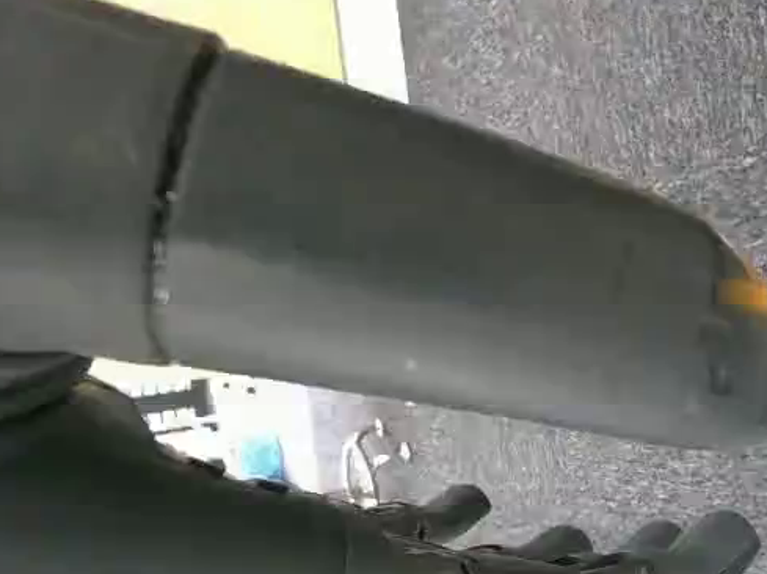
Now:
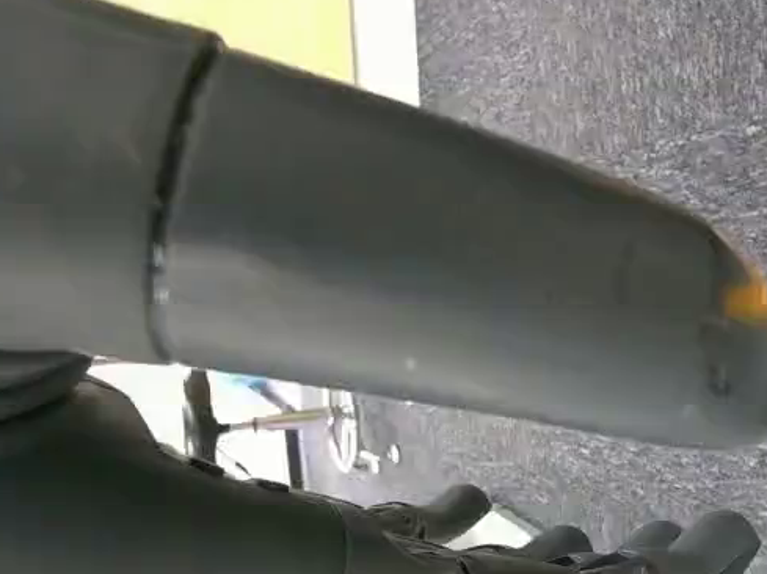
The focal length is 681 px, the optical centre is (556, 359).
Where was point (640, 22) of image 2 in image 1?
[627, 74]
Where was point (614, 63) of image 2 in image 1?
[604, 115]
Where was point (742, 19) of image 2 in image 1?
[726, 58]
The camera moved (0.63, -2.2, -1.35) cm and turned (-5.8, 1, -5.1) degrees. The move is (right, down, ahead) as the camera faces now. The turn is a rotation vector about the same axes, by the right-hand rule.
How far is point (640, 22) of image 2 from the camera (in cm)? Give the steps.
Match in image 1: (627, 74)
Lens distortion: small
Without the rotation = (627, 74) rotated by (5.8, -1, 5.1) degrees = (648, -3)
Shift in y = -3 - 22 = -25 px
Pixels from centre = -3 - 359 = -362 px
Depth = (focal length × move down - pixels from centre × move ahead) / shift = (681 × (-2.2) - (-362) × (-1.35)) / (-25) = (-1498.2 - 488.7) / (-25) = -1986.9 / (-25) = 79.5 cm
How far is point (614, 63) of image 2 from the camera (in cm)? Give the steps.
Match in image 1: (604, 115)
Lens distortion: small
Without the rotation = (604, 115) rotated by (5.8, -1, 5.1) degrees = (619, 40)
Shift in y = 40 - 63 = -23 px
Pixels from centre = 40 - 359 = -319 px
Depth = (focal length × move down - pixels from centre × move ahead) / shift = (681 × (-2.2) - (-319) × (-1.35)) / (-23) = (-1498.2 - 430.65) / (-23) = -1928.85 / (-23) = 83.9 cm
